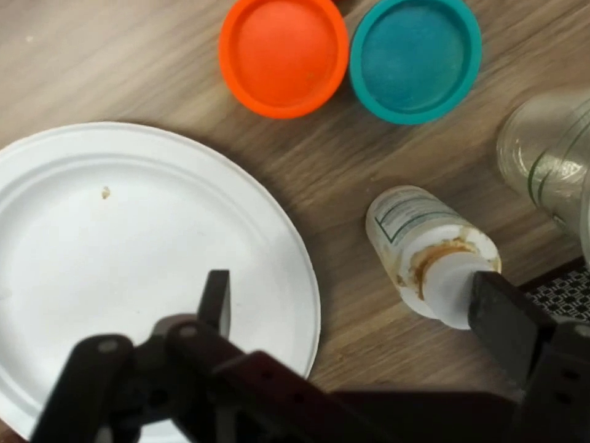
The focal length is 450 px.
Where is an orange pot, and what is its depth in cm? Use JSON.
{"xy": [283, 58], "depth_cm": 17.9}
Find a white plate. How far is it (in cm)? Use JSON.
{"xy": [88, 258], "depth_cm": 26.3}
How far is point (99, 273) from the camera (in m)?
0.266
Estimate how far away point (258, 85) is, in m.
0.181
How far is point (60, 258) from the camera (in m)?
0.263
